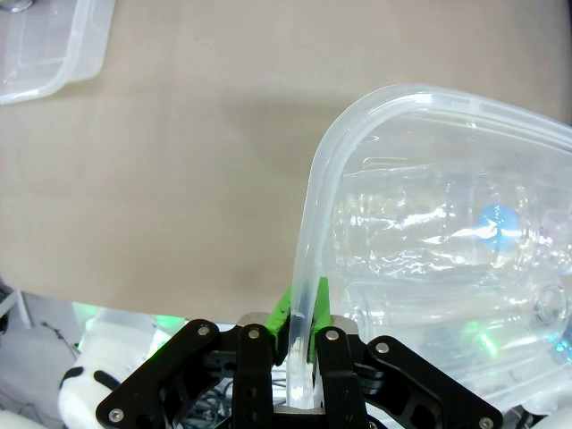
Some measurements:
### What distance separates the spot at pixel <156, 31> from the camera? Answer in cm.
28.7

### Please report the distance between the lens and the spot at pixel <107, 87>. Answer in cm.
29.3

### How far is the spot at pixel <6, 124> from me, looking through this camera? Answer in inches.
10.7

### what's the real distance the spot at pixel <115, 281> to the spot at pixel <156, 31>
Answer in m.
0.289

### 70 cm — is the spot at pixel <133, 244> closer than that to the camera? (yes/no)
Yes.

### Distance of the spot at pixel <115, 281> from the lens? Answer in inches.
13.9

